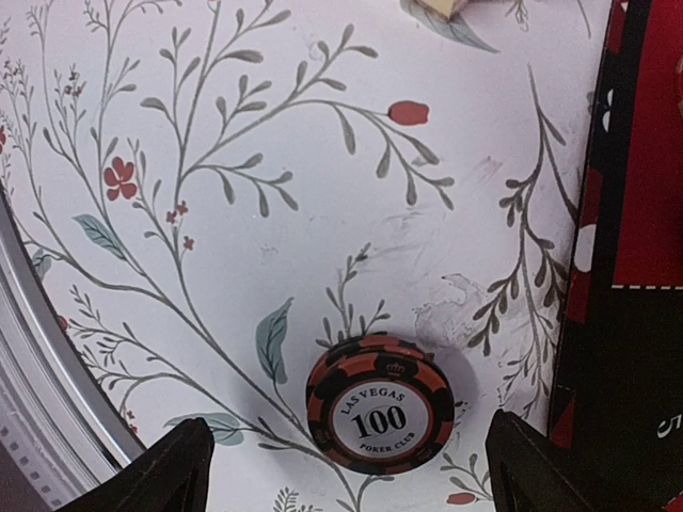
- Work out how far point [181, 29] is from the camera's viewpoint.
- 9.7 cm
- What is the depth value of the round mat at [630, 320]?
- 9.1 cm
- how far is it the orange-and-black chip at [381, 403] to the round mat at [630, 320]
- 8.4 cm
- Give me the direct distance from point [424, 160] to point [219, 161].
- 5.9 cm
